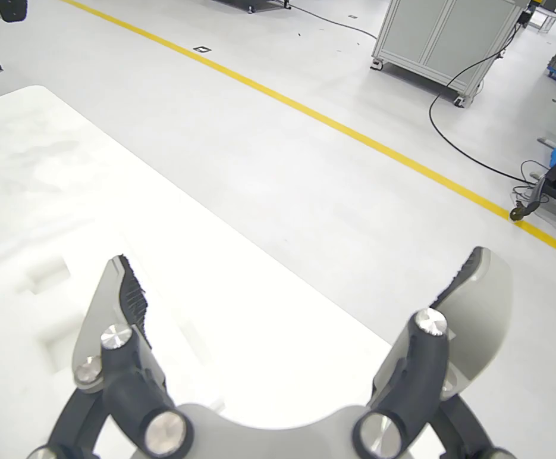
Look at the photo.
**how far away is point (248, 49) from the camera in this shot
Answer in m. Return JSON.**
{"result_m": 2.479}

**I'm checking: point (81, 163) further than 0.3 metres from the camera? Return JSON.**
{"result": true}

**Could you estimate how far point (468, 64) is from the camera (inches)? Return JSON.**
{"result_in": 88.1}

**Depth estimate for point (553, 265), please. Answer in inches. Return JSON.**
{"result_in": 53.0}

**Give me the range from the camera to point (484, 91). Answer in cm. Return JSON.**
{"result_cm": 279.0}

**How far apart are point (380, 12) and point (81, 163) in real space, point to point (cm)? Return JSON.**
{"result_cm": 510.7}

